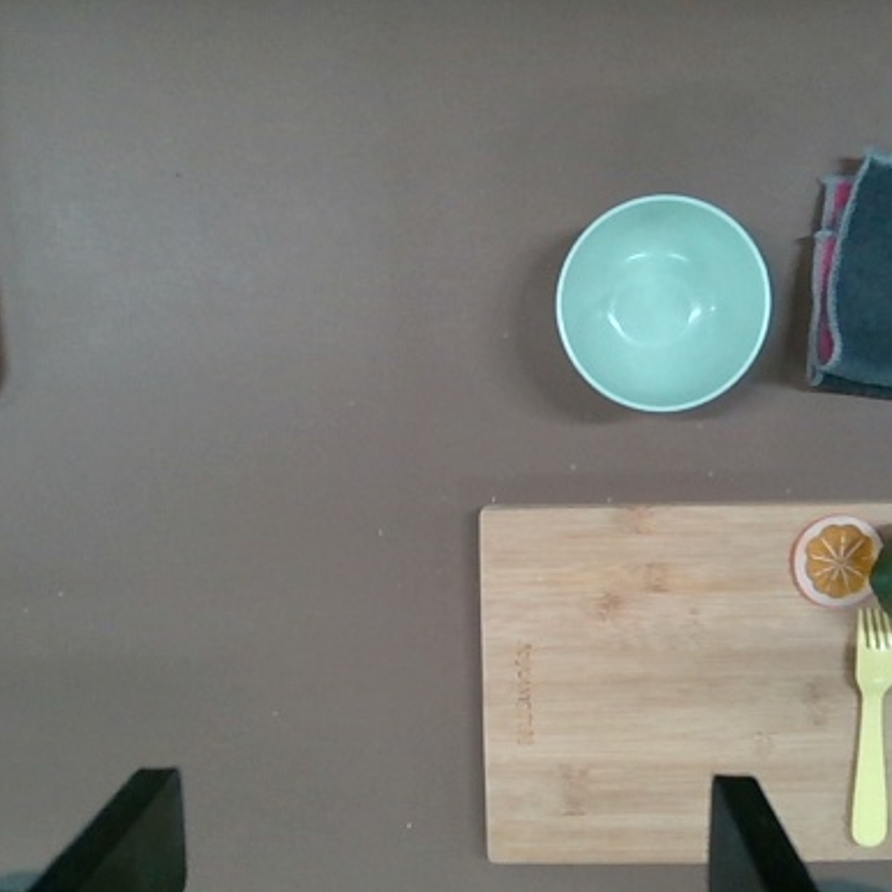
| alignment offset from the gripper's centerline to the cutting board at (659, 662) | right: 10.7 centimeters / down: 10.9 centimeters |
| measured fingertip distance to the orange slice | 44.2 centimeters |
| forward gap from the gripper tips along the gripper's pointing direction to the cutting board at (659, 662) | 39.6 centimeters |
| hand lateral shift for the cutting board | right: 10.7 centimeters |
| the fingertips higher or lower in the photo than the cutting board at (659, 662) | lower |
